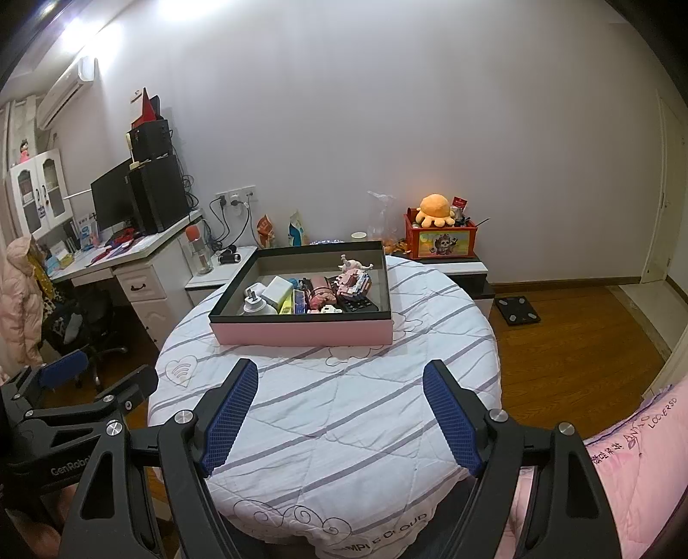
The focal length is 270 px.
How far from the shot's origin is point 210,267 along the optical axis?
4.161 ft

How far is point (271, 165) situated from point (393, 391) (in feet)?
4.152

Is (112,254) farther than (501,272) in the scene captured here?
No

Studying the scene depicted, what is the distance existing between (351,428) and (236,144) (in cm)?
138.9

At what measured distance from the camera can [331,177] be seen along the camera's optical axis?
1237 millimetres

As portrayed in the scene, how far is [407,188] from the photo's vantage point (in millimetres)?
1237

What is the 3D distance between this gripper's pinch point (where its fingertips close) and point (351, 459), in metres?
0.171

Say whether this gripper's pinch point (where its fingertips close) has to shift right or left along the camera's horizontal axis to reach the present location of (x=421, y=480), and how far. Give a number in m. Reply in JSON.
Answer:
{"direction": "right", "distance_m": 0.081}

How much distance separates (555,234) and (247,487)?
76.05 inches

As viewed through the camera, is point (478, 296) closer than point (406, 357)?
No

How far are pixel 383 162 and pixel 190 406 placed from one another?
125.9cm

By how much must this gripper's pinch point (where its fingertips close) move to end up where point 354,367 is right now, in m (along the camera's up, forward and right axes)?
(-0.060, 0.217, 0.019)

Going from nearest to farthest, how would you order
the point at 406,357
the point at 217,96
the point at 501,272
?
the point at 406,357 → the point at 217,96 → the point at 501,272

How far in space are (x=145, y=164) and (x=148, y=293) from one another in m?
0.625

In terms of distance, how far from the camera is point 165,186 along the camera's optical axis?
1062 mm

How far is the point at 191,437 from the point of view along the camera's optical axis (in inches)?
2.70

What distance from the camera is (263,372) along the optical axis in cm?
35.4

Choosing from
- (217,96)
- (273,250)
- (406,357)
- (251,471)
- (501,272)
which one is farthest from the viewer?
(501,272)

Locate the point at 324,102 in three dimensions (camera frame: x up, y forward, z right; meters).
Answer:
(0.917, 1.018, -0.070)

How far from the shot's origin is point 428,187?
1.223m

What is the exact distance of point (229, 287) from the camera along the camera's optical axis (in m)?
0.451

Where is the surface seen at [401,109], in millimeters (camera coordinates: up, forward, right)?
(884, 1014, 297)

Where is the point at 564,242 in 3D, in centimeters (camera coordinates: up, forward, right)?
(35.7, 128.7, 152.4)

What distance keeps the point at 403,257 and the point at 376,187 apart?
0.378 metres

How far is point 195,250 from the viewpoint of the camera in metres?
1.189

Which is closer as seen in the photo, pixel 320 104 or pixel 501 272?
pixel 320 104

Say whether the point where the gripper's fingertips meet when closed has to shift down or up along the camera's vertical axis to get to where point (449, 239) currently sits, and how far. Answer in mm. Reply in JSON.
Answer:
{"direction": "up", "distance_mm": 293}
